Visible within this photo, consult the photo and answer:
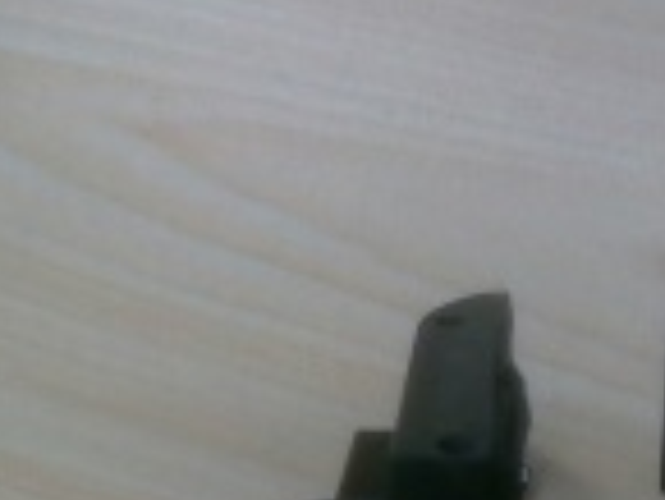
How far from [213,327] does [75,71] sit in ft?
0.177

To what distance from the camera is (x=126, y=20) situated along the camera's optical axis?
0.623 ft

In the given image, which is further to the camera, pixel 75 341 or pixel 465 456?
pixel 75 341

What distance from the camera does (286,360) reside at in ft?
0.574

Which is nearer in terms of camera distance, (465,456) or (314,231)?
(465,456)

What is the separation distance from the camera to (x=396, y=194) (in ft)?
0.559

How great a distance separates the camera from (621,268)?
0.157 meters

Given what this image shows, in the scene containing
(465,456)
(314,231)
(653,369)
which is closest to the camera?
(465,456)

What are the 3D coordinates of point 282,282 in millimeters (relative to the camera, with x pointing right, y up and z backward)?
(-8, -6, -176)

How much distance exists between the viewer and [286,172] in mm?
177

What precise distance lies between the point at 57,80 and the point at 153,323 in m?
0.048

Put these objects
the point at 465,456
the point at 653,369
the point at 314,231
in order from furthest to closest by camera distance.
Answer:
the point at 314,231 → the point at 653,369 → the point at 465,456

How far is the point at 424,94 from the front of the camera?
0.559 ft

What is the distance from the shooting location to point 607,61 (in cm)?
16.0

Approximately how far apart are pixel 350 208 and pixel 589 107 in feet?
0.143

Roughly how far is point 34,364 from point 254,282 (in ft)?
0.148

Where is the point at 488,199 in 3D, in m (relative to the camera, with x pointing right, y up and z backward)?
(0.026, 0.008, -0.165)

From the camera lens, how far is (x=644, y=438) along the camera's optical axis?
15.4cm

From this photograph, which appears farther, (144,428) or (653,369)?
(144,428)

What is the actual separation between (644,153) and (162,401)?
94mm

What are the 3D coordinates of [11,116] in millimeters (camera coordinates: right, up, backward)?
(-57, 24, -196)

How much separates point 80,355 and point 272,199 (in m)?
0.046

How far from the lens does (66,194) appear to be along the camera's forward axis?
0.191 m
